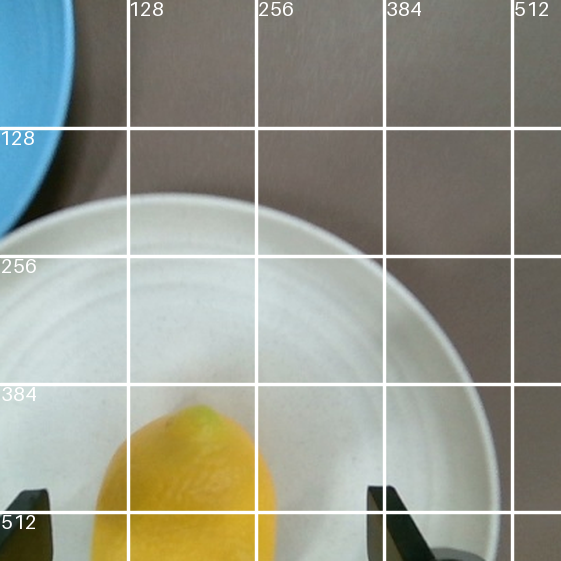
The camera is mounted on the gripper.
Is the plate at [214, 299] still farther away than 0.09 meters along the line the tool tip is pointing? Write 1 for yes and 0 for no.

0

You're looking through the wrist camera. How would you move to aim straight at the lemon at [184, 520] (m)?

About 0.007 meters left and 0.006 meters down.

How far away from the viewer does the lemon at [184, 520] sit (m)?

The depth is 0.161 meters.

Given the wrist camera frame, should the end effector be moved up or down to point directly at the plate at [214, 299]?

Up, toward the plate at [214, 299].

